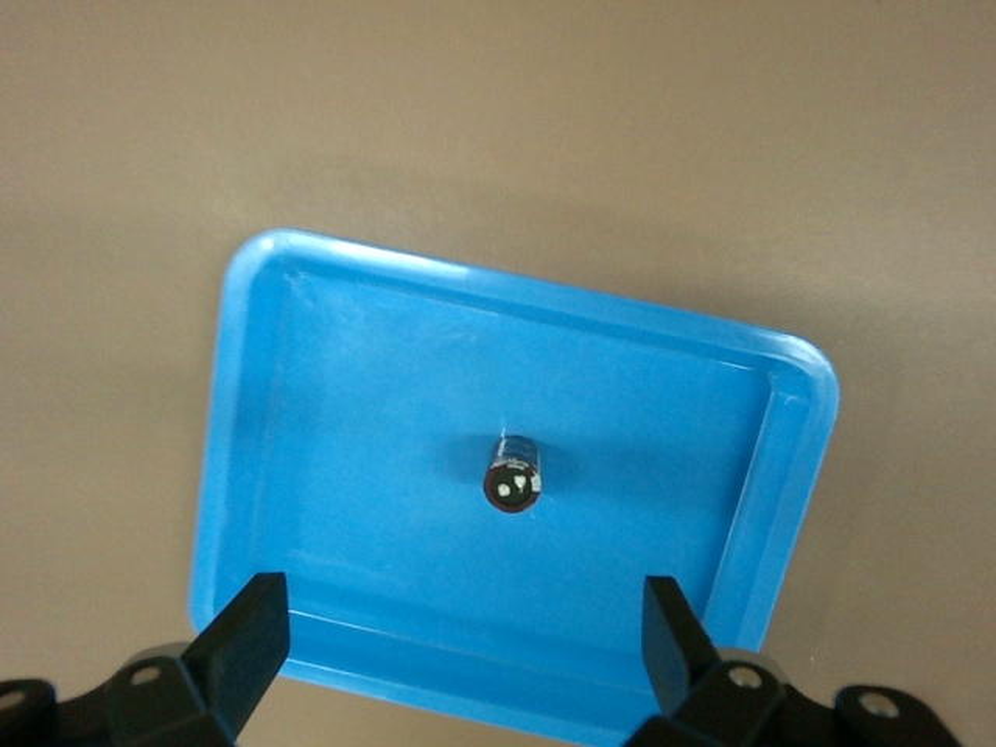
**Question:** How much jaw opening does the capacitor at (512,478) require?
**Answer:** 27 millimeters

